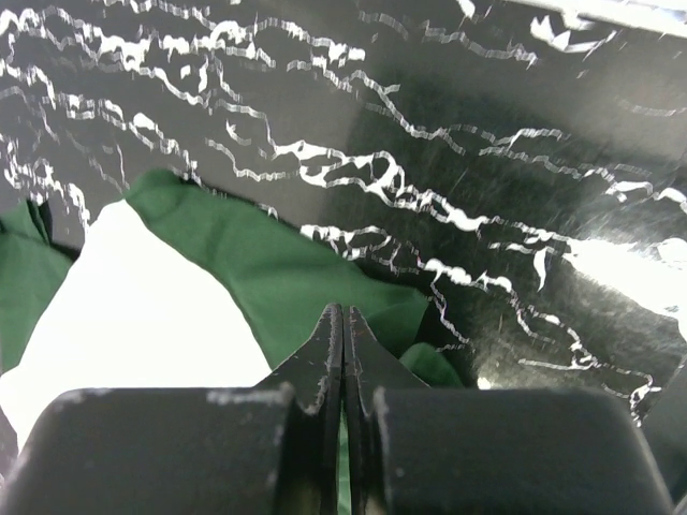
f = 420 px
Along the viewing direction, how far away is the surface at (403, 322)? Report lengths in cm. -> 26.7 centimetres or so.
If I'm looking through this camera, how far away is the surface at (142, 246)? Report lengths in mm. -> About 340 millimetres from the camera.
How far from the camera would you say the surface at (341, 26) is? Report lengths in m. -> The depth is 0.268 metres.
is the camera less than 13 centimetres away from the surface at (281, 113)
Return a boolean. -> false
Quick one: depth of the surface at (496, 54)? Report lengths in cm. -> 23.0 centimetres, roughly.
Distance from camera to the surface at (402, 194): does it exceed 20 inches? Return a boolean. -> false
